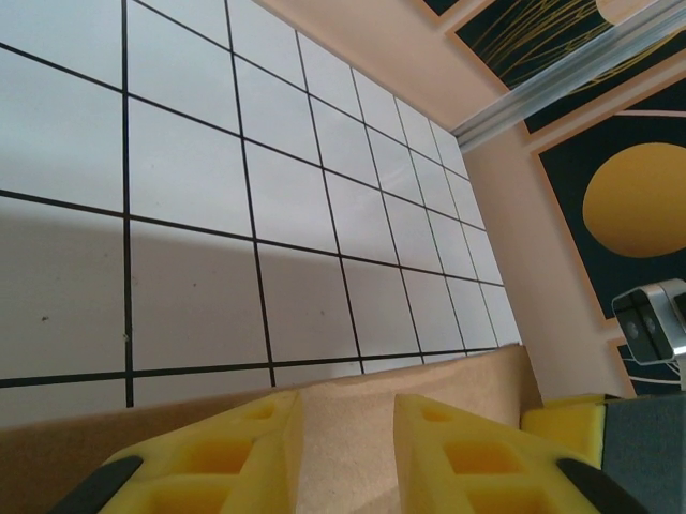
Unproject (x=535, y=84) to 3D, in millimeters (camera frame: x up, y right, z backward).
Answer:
(311, 345, -746)

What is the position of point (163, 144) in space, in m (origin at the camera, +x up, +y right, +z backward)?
(0.085, -0.131, -0.312)

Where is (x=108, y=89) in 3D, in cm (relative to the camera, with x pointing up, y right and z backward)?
(11.9, -16.3, -29.5)

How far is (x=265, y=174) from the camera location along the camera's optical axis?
380 mm

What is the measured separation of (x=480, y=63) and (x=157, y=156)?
581mm

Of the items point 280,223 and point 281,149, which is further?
point 281,149

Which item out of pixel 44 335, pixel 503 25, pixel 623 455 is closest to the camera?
pixel 623 455

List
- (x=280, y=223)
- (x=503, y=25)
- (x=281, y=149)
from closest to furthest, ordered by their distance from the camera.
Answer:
(x=280, y=223), (x=281, y=149), (x=503, y=25)

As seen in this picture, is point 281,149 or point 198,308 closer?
point 198,308

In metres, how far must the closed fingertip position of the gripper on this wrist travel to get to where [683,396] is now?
0.173

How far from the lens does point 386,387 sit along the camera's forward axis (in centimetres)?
14.9

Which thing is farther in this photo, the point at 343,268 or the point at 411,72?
the point at 411,72

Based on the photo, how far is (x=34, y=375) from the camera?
0.677ft

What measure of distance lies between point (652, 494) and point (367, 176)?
1.310 feet

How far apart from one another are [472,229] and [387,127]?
0.719 feet

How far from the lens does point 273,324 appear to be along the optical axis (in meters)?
0.325

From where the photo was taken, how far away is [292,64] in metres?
0.477

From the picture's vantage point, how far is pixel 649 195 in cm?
64.0

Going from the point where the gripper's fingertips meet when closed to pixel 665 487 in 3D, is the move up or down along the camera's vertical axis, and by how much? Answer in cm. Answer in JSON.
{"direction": "down", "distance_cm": 6.0}

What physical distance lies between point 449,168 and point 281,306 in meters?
0.481

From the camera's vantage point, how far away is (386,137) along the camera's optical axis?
583 millimetres

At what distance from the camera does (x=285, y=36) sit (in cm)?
49.0

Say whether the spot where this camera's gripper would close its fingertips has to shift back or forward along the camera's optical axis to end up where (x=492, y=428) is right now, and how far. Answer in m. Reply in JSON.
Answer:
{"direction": "back", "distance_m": 0.020}

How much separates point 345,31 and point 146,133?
1.240ft

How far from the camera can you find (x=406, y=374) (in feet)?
0.523

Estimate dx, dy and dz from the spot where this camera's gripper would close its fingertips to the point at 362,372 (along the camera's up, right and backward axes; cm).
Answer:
(-6.6, 1.8, -28.4)

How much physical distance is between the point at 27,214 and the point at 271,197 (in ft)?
0.606
